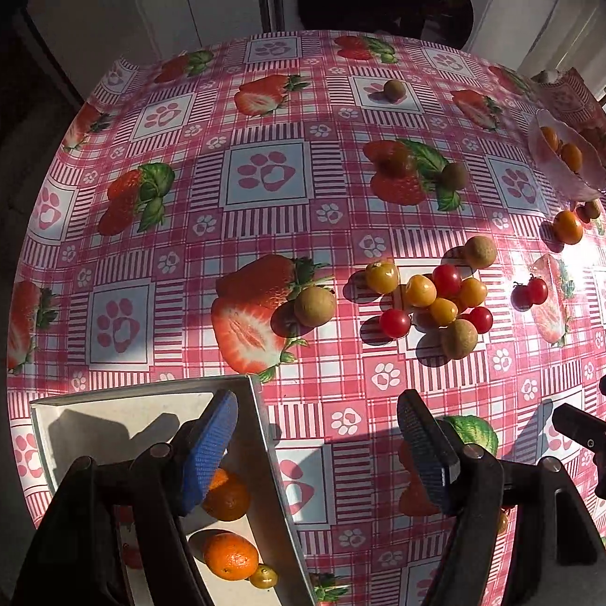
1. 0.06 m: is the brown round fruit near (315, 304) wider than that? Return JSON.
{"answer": false}
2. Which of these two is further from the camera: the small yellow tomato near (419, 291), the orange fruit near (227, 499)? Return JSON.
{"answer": "small yellow tomato"}
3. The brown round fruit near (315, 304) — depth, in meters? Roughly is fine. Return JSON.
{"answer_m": 0.17}
